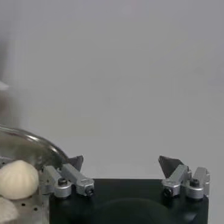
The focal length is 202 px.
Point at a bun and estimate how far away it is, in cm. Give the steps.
Location: (15, 178)
Edges: (15, 161), (15, 199)
Span in pixels = 199 - 161 = 38 px
True span ≈ 6.6 cm
Depth = focal length · true span / span in pixels = 202 · 6.6 / 38 = 35.1 cm
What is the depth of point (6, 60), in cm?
105.9
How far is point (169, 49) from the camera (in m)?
0.496
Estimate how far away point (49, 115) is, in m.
0.794
